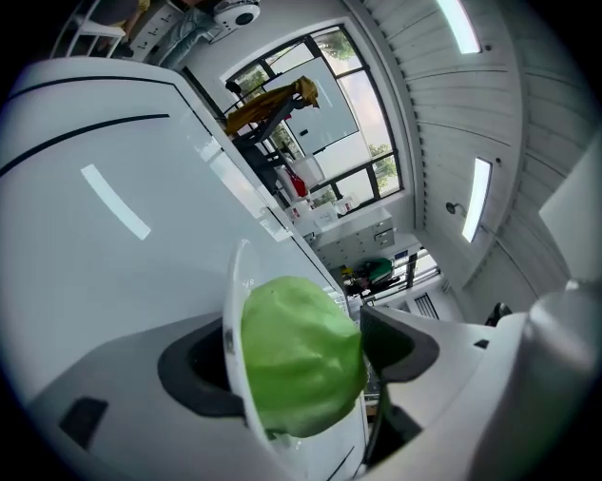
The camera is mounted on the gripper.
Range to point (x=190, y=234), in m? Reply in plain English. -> Point (x=190, y=234) appears at a camera distance of 0.118 metres.
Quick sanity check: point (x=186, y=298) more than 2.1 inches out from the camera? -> yes
